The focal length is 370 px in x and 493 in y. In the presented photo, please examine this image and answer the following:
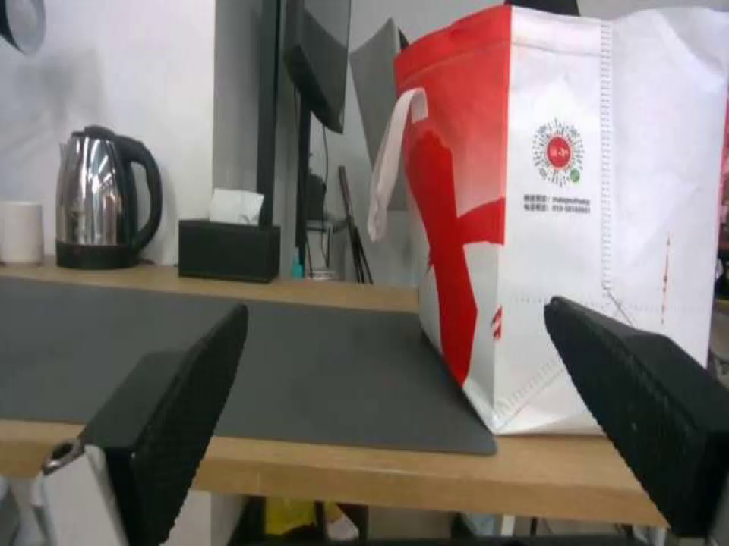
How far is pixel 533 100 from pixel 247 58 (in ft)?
3.143

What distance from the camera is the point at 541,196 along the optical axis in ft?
0.997

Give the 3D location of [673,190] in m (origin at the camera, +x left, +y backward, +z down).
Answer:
(-0.257, -0.304, -0.053)

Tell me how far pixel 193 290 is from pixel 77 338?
0.268 m

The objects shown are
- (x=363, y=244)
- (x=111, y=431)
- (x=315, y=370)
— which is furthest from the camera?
(x=363, y=244)

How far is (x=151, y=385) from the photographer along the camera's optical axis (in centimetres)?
8.2

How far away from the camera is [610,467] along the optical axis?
0.290 meters

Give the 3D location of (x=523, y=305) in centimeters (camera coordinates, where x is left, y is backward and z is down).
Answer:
(-13.2, -30.9, 2.0)

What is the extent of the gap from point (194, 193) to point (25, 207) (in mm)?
320

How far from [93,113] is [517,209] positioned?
3.329 ft

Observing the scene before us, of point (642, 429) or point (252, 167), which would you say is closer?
point (642, 429)

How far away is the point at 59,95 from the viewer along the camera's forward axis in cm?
87.7

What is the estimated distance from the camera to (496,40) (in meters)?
0.306

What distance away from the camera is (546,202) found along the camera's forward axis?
304 millimetres

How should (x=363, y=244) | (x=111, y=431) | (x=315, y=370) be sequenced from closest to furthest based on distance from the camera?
(x=111, y=431)
(x=315, y=370)
(x=363, y=244)

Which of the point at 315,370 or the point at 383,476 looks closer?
the point at 383,476

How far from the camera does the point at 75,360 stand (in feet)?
1.234

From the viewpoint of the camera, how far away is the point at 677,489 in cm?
7.5

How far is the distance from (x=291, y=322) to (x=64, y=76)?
799 mm

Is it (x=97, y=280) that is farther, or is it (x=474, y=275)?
(x=97, y=280)

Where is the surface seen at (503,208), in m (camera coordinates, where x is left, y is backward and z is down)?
(-0.114, -0.307, -0.042)

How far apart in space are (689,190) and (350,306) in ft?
1.673

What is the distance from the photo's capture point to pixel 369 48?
1812 millimetres
